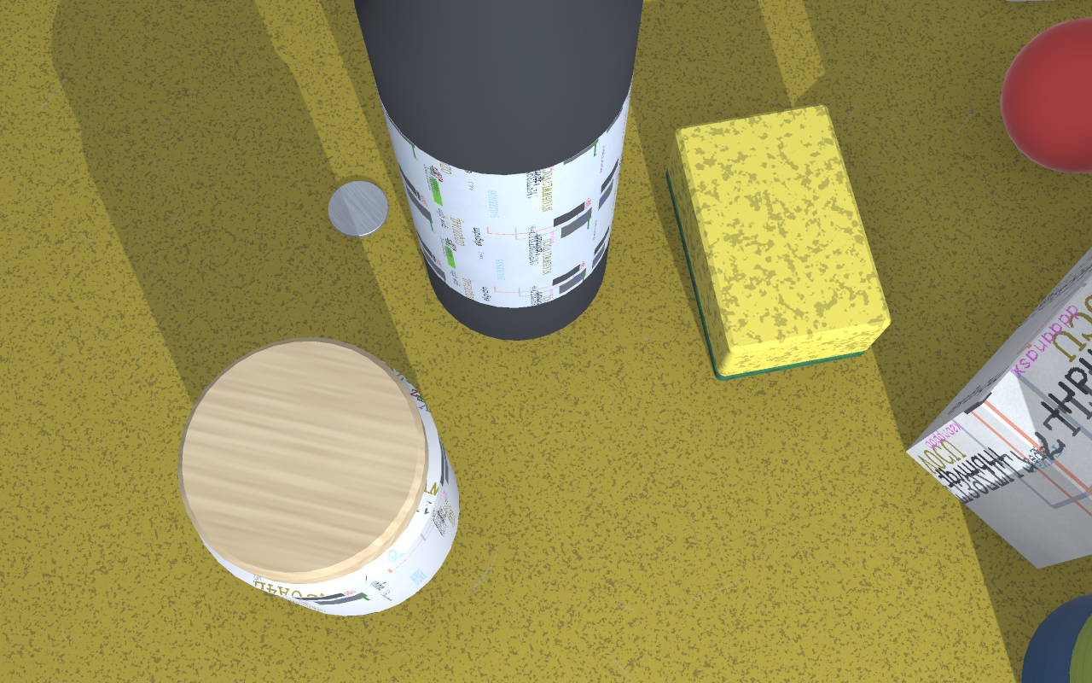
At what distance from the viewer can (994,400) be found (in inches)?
14.33

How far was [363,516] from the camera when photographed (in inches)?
12.79

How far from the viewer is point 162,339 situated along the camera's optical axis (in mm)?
453

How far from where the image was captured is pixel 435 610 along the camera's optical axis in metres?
0.419

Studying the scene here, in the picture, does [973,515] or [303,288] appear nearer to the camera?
[973,515]

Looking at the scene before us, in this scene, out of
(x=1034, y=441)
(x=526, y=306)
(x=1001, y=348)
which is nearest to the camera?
(x=1034, y=441)

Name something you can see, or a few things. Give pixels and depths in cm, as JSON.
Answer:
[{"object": "coin", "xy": [357, 208], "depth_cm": 46.9}]

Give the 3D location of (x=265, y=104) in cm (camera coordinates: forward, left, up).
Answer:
(48.7, 12.4, 10.4)

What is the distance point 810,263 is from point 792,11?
145 millimetres

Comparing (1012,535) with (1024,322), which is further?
(1024,322)

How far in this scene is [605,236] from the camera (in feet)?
1.329

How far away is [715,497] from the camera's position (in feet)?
1.420

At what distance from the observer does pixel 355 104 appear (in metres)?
0.487

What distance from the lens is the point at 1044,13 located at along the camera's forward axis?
19.74 inches

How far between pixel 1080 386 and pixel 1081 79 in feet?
0.445

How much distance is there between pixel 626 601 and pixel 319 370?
0.158 metres

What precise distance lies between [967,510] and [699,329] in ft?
0.413

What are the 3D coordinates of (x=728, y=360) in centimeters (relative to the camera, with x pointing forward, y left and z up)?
(42.1, -7.0, -0.7)
